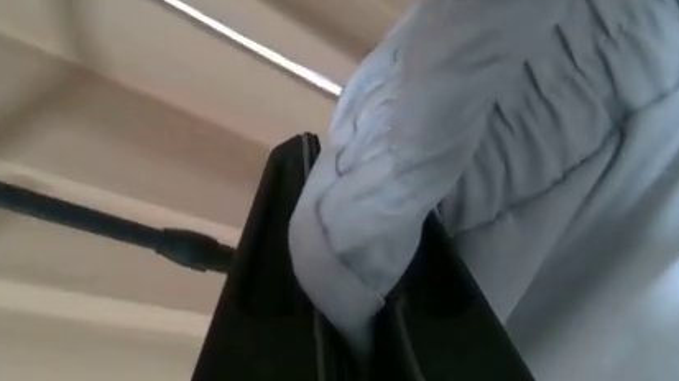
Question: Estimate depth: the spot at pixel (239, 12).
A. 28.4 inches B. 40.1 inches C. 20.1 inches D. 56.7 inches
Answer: C

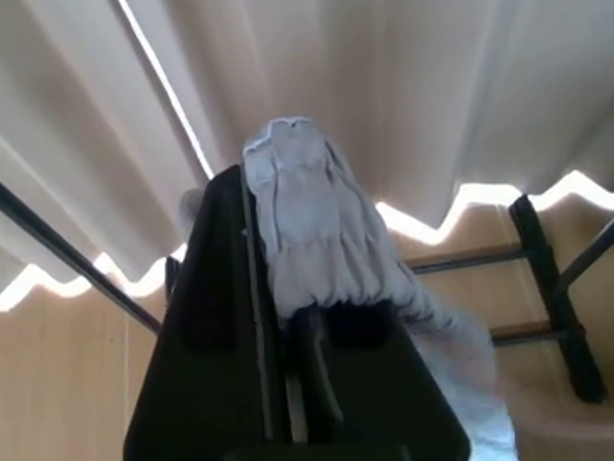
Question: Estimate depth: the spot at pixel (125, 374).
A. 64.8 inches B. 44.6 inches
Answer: B

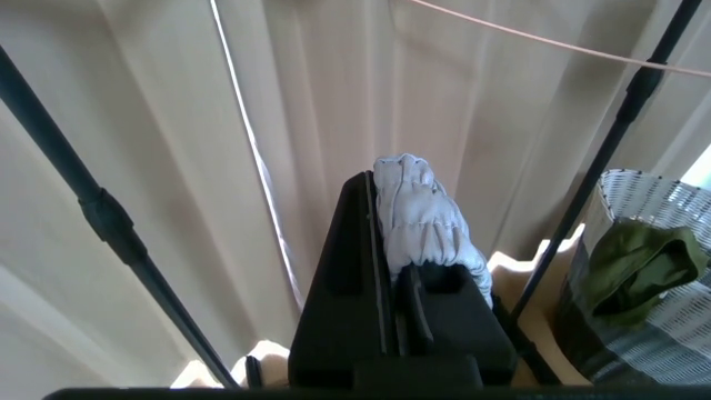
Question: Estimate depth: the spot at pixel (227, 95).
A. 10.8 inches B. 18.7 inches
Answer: B

